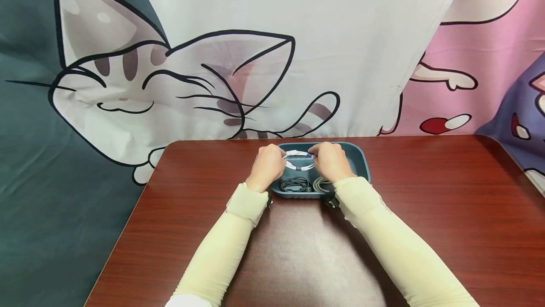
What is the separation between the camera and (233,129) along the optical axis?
60.9 cm

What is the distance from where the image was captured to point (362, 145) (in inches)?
24.15

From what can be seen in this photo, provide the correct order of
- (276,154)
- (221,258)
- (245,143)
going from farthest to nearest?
(245,143) → (276,154) → (221,258)

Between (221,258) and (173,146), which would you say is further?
(173,146)

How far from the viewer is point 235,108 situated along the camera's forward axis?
0.525 meters

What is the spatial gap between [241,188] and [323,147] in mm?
188

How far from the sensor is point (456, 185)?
1.607 ft

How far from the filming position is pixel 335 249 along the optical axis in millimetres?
430

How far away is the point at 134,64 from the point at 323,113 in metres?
0.449

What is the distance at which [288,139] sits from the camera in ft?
2.103

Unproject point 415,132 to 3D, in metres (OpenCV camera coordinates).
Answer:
(0.417, -0.069, 0.585)

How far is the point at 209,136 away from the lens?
65.2 centimetres

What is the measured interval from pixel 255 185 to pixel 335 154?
171 millimetres

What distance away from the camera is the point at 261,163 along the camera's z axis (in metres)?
0.401

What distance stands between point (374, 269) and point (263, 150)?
0.350 m

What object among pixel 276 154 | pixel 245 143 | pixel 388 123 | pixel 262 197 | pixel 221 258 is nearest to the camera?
pixel 221 258

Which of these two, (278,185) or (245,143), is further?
(245,143)

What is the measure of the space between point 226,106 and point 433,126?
581 millimetres

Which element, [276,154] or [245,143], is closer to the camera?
[276,154]

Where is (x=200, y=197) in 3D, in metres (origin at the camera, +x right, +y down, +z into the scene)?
(-0.201, 0.134, 0.546)

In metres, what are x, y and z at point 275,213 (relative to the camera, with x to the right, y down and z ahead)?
(0.005, 0.162, 0.493)

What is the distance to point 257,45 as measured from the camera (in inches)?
15.11

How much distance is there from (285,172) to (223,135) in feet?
0.812
